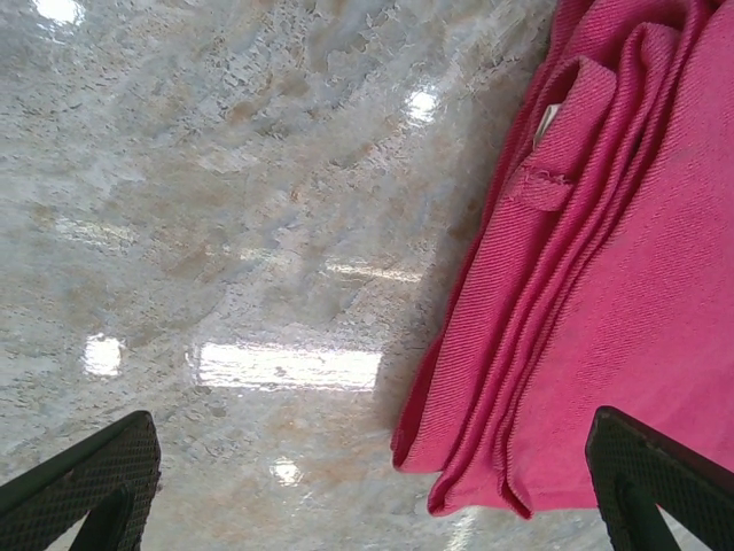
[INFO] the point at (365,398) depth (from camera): 19 cm
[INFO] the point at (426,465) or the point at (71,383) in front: The point at (71,383)
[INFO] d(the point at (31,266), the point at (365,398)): 13 cm
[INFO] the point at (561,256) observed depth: 15 cm
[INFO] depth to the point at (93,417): 16 cm
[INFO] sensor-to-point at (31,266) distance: 14 cm
